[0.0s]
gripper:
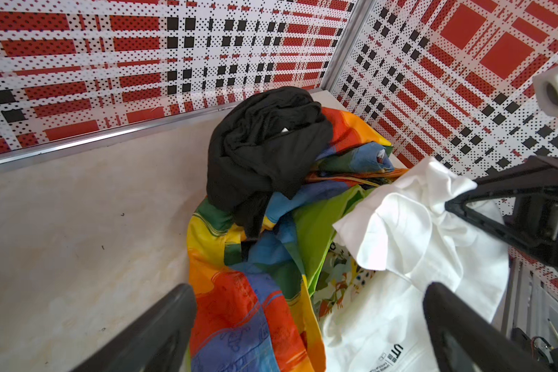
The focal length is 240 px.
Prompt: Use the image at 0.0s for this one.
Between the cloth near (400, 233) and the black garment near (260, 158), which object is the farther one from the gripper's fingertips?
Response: The black garment.

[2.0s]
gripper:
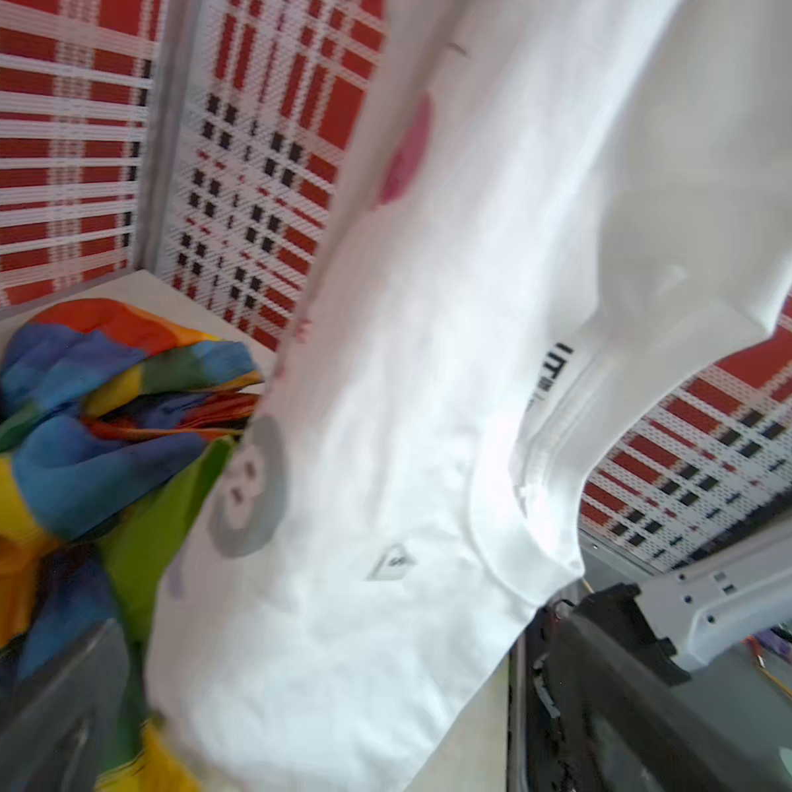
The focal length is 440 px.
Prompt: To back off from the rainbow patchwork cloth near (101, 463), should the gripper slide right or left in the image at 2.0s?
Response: Right.

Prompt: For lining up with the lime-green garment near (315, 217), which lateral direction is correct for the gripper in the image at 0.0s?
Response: Right.

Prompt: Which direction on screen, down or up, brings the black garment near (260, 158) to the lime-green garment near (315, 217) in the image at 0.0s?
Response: Down.

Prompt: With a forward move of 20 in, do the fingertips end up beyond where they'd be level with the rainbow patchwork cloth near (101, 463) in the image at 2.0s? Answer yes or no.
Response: Yes.

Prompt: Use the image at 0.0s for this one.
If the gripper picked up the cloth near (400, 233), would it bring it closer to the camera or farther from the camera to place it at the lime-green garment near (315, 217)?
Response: Farther.

